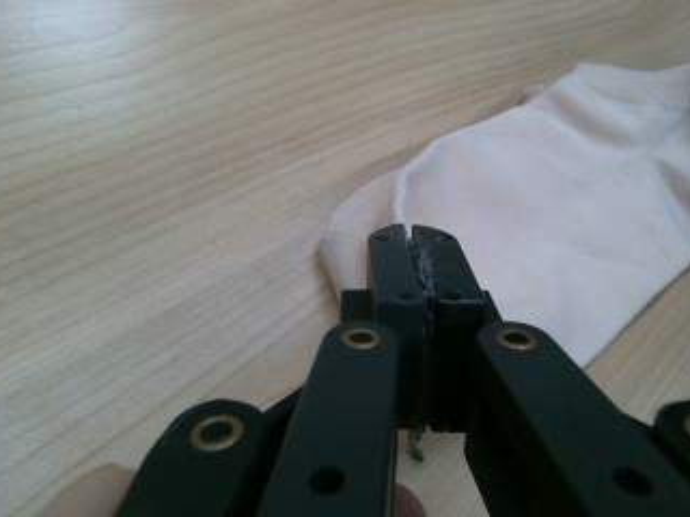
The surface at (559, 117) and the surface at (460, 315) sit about 13.8 centimeters from each other.
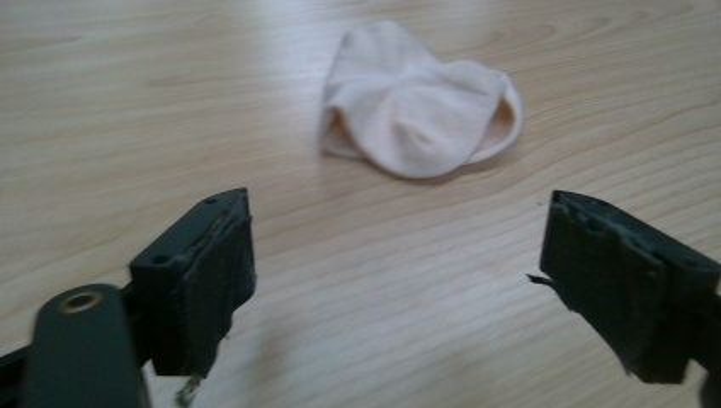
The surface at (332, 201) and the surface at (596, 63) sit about 19.7 centimeters from each other.
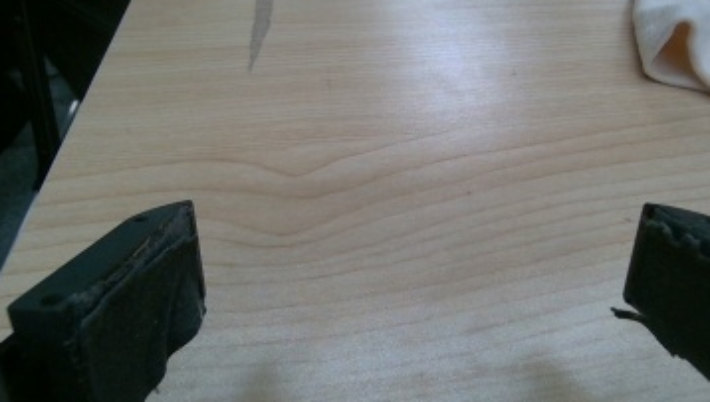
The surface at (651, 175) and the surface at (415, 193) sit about 8.0 centimeters from each other.
